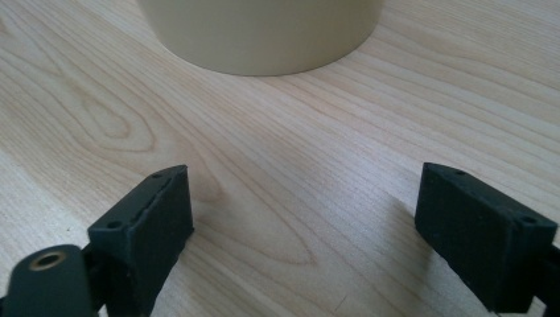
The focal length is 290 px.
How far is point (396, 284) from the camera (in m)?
0.09
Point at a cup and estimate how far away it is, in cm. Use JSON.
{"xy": [251, 37], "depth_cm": 11.6}
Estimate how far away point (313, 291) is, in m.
0.09
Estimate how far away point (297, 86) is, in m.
0.13
